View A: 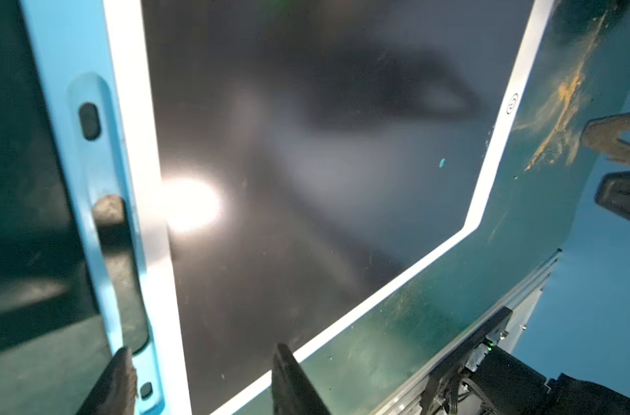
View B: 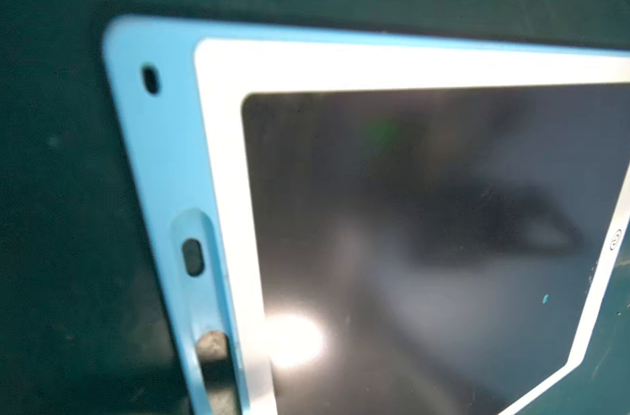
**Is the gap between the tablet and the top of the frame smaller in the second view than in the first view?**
no

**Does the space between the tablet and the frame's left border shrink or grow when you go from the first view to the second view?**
grow

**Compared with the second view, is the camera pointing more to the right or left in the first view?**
right

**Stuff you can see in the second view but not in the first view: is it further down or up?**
up

